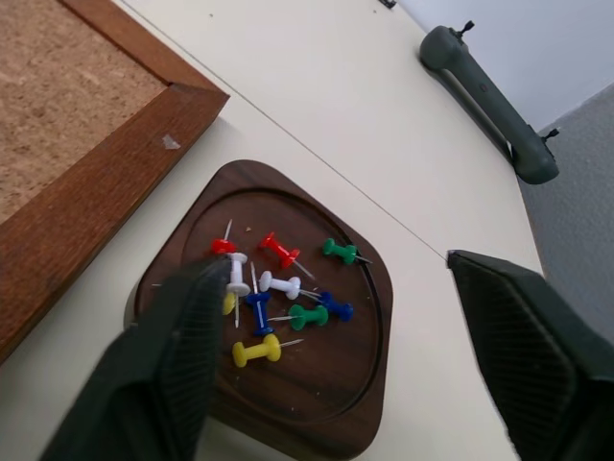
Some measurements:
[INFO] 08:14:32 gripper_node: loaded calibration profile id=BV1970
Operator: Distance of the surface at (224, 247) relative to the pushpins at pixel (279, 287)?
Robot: About 2.6 centimetres
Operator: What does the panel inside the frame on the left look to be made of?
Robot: Cork
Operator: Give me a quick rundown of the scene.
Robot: A white table holds a dark square tray with red, white, blue, green and yellow pushpins on it. A wood-framed cork board is at the left, and a dark grey-green bar-shaped object sits near the table edge at the upper right. Two black gripper fingers show in the foreground.
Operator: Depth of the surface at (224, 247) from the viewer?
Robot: About 13.1 centimetres
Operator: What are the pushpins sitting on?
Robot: They're on a dark wooden tray with rounded corners.
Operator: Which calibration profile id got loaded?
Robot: The loaded calibration profile id is BV1970.
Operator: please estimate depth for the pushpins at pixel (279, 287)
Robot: About 14.1 centimetres
